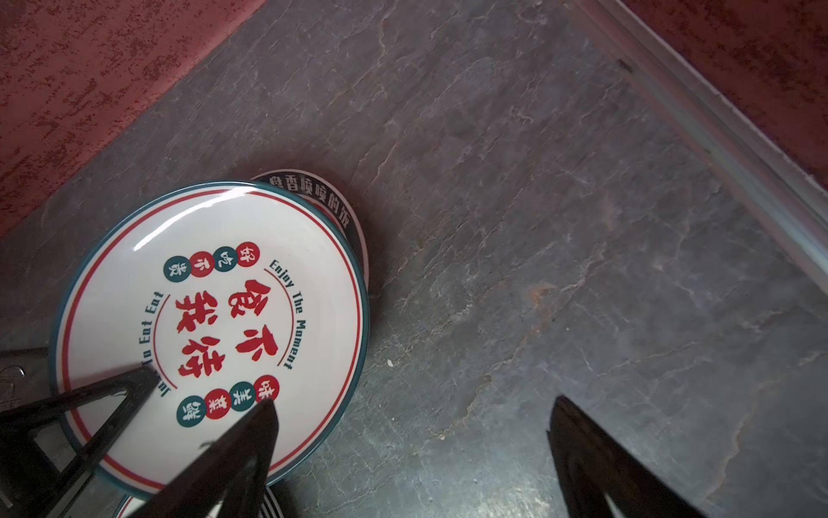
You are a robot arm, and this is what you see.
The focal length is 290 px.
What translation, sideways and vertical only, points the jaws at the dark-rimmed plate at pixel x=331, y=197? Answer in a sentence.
Lining up the fingers on the dark-rimmed plate at pixel x=331, y=197 means moving them 6.7 cm to the left and 1.0 cm up.
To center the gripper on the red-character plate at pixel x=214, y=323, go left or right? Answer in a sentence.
The lateral correction needed for the red-character plate at pixel x=214, y=323 is to the left.
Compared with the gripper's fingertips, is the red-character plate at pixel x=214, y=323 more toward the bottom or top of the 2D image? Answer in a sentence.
The red-character plate at pixel x=214, y=323 is nearer the top of the 2D image than the gripper's fingertips.
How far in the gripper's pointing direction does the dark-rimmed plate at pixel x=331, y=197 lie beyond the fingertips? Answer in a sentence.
Along where the gripper points, the separation between its tips and the dark-rimmed plate at pixel x=331, y=197 is 19.4 cm.
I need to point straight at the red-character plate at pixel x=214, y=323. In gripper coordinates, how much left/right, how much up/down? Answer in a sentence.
The gripper should go 14.2 cm to the left and 5.4 cm down.
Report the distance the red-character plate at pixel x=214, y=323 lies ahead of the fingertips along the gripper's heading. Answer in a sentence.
The red-character plate at pixel x=214, y=323 lies ahead of the gripper tips, along the gripper axis, by 11.1 cm.
